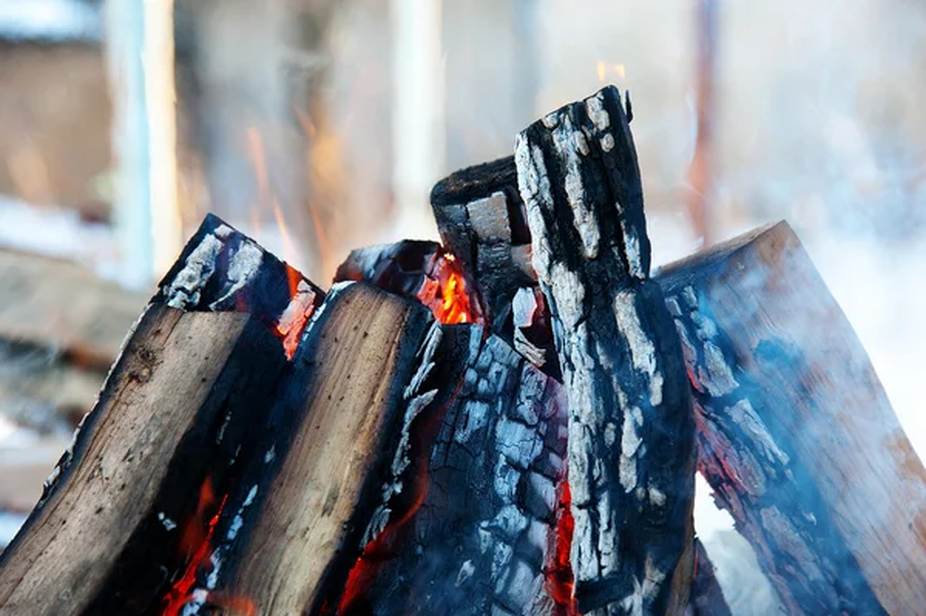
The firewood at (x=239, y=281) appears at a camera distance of 69.3 centimeters.
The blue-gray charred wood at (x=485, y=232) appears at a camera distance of 70.2 centimeters.
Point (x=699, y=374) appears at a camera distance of 65.3 centimeters.
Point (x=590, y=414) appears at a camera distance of 60.2 centimeters.
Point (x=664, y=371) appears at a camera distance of 59.8 centimeters.
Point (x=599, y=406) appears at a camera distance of 60.1 centimeters.
